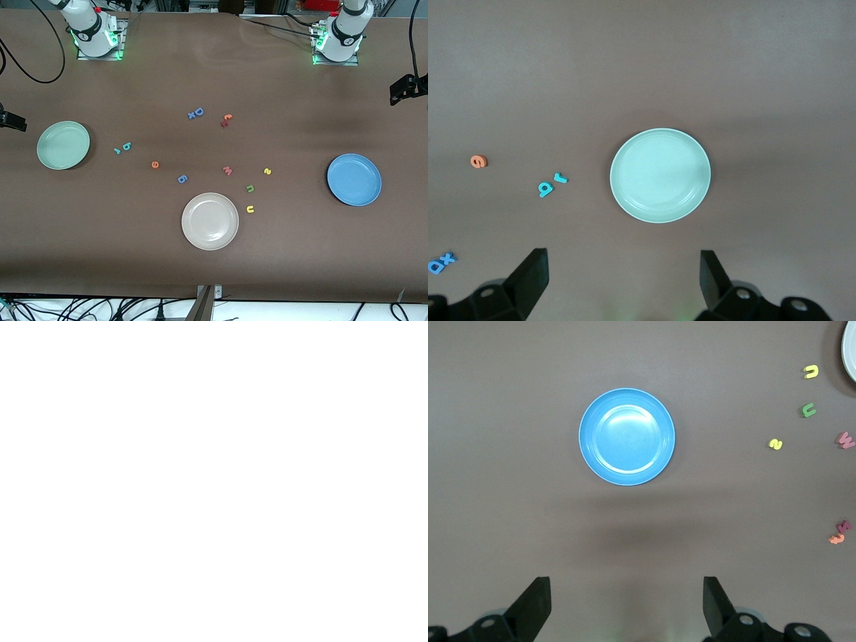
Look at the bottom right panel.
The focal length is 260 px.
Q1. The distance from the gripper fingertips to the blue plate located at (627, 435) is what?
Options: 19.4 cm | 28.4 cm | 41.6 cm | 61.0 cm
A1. 41.6 cm

